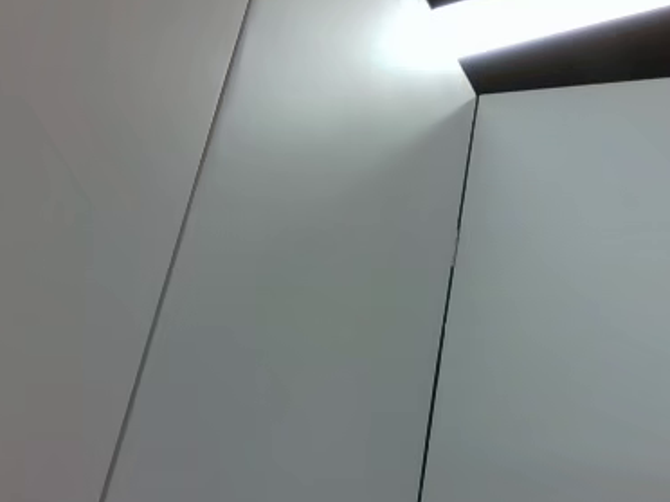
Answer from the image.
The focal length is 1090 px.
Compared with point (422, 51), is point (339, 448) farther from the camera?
no
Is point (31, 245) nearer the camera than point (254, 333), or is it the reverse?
point (31, 245)
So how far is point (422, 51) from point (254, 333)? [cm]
approximately 43.4 cm
